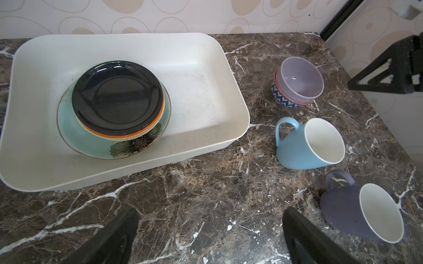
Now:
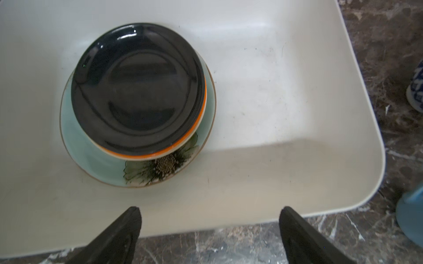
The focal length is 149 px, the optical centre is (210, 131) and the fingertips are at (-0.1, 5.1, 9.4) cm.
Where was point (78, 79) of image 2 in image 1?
[79, 88]
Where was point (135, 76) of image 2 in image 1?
[116, 90]
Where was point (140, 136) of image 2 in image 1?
[121, 124]
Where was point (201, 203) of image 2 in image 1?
[167, 166]
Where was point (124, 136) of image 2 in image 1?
[110, 124]
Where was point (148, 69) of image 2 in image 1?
[125, 86]
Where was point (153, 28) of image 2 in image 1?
[130, 64]
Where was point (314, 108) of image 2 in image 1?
[227, 104]
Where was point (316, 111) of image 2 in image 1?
[228, 106]
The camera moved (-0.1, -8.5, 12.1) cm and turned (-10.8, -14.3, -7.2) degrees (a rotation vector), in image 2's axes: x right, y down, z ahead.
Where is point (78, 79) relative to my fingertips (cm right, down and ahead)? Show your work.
In image 1: (79, 88)
Lens distortion: small
With the camera's turn undone = (79, 88) rotated by (10.8, 14.3, 7.2) degrees = (134, 52)
Disparity in x = 134 − 78 = 56 px
Pixels from centre = 134 − 210 = -76 px
Depth = (focal length × move right − pixels from centre × move ahead) / disparity = (149 × (-0.1) − (-76) × 12.1) / 56 = (-14.9 − (-919.6)) / 56 = 904.7 / 56 = 16.2 cm
Right of the camera ≈ -14.3 cm
Down from the camera ≈ -5.4 cm
Offset = (right, down, depth) − fingertips = (-14.3, -5.4, 16.2) − (-0.1, 5.1, 9.4) = (-14.2, -10.5, 6.8) cm
Would closing now pinch that exact spot? no
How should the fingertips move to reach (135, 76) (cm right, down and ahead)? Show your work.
In image 1: (116, 90)
Lens distortion: small
With the camera's turn undone = (116, 90) rotated by (10.8, 14.3, 7.2) degrees = (164, 55)
Disparity in x = 164 − 135 = 29 px
Pixels from centre = 164 − 210 = -46 px
Depth = (focal length × move right − pixels from centre × move ahead) / disparity = (149 × (-0.1) − (-46) × 12.1) / 29 = (-14.9 − (-556.6)) / 29 = 541.7 / 29 = 18.7 cm
Right of the camera ≈ -9.4 cm
Down from the camera ≈ -6.5 cm
Offset = (right, down, depth) − fingertips = (-9.4, -6.5, 18.7) − (-0.1, 5.1, 9.4) = (-9.3, -11.6, 9.3) cm
Would closing now pinch that exact spot? no
